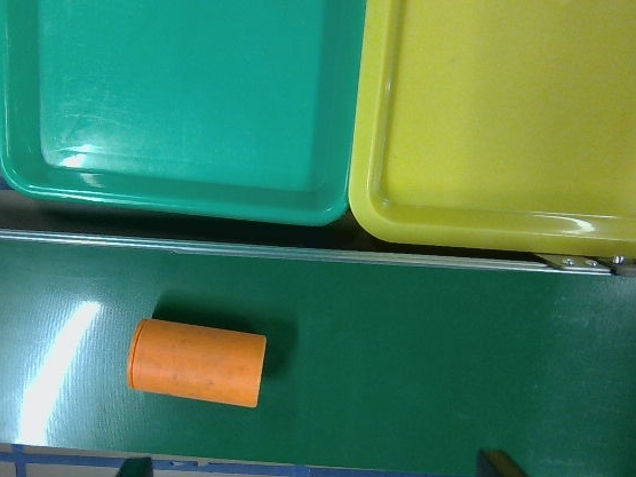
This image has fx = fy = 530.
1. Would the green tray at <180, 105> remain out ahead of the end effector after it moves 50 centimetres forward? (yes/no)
No.
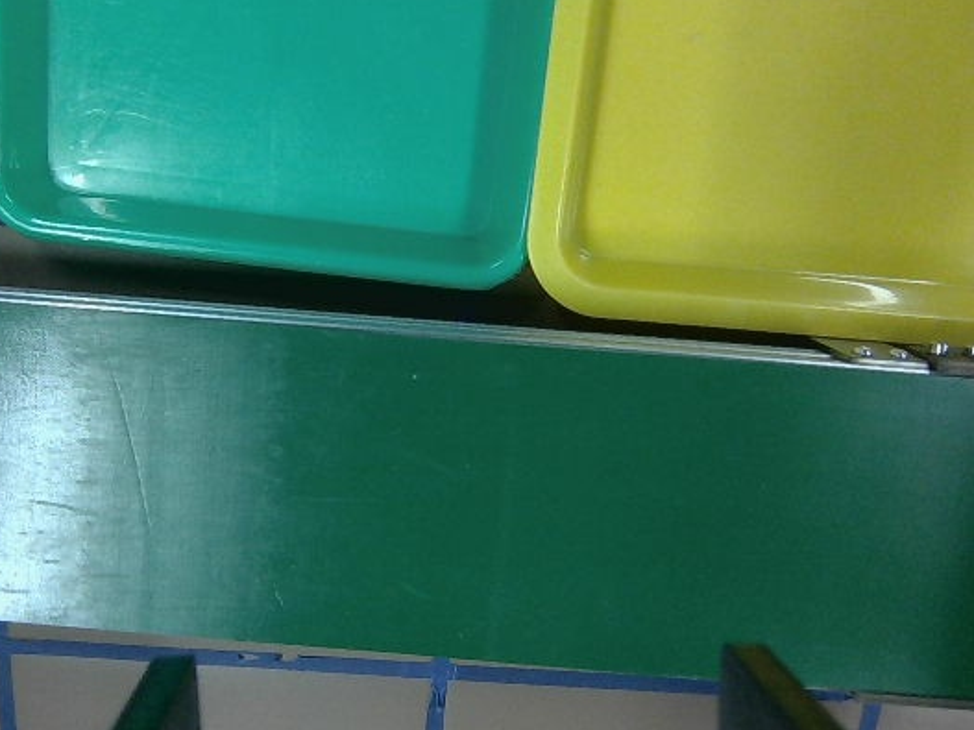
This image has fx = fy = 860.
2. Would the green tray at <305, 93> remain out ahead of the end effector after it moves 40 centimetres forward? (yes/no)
No.
